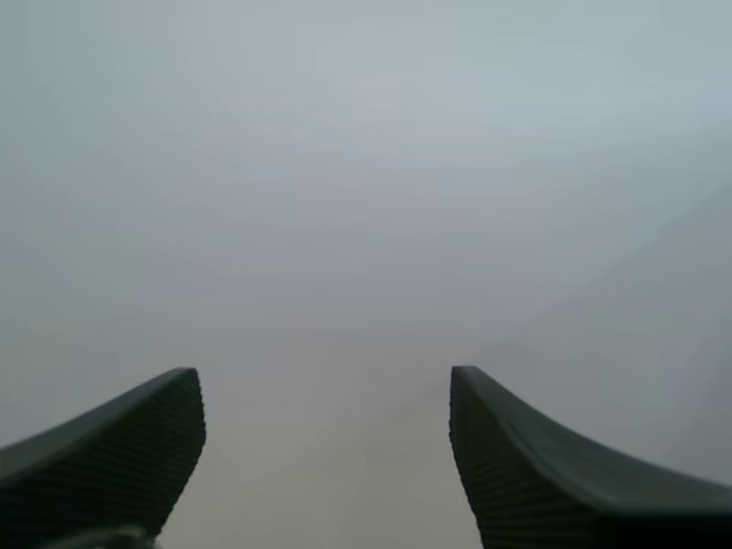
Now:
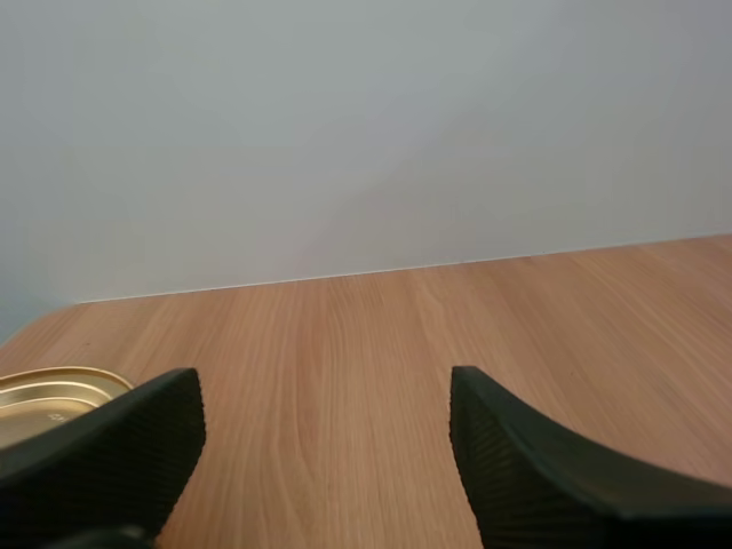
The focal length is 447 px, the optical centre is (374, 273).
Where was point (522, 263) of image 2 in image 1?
out of view
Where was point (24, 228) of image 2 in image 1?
out of view
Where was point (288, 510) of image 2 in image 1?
out of view
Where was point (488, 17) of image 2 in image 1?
[399, 373]
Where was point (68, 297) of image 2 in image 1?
out of view
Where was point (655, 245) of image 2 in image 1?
out of view
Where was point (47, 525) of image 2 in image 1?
on the gripper
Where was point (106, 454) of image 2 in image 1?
on the gripper
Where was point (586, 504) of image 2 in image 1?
on the gripper
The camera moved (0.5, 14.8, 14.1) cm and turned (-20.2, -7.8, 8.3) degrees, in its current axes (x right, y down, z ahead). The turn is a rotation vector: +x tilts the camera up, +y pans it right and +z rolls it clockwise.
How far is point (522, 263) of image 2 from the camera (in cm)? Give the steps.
Match in image 1: out of view, so can't triangulate
Estimated depth ≈ 50.0 cm
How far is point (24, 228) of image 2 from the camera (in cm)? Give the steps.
Match in image 1: out of view, so can't triangulate
Estimated depth ≈ 46.1 cm
